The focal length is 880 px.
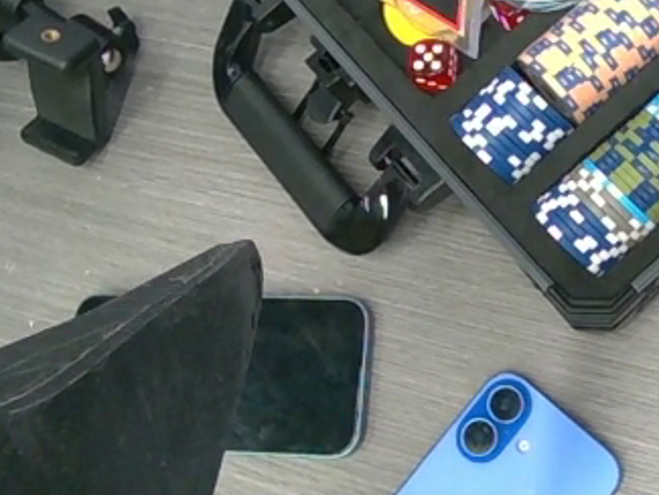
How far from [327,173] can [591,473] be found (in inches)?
7.00

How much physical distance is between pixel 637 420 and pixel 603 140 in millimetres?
121

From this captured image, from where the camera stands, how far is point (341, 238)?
1.345ft

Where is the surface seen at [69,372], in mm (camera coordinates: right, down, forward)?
(-26, 13, 101)

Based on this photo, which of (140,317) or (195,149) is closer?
(140,317)

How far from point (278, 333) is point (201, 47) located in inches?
6.47

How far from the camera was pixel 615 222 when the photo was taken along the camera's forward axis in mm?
322

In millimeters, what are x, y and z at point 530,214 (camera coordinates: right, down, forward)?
(81, -13, 346)

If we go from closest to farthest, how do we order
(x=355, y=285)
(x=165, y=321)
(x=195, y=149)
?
(x=165, y=321), (x=355, y=285), (x=195, y=149)

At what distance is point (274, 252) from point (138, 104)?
4.63 inches

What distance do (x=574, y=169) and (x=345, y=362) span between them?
14.1 cm

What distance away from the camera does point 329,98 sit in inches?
16.42

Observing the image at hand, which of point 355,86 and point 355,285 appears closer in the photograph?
point 355,86

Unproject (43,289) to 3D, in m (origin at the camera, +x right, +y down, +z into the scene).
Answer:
(-0.139, 0.019, 0.484)

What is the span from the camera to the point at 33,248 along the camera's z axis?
1.617 feet

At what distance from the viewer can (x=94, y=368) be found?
10.4 cm

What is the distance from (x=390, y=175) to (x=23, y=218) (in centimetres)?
21.5

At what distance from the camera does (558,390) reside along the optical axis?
37.8 centimetres

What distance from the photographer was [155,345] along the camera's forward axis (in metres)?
0.120

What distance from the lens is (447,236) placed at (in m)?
0.413

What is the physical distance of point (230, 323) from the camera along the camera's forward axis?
146 millimetres

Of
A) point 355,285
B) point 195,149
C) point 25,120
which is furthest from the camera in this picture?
point 25,120

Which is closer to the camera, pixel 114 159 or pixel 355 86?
pixel 355 86
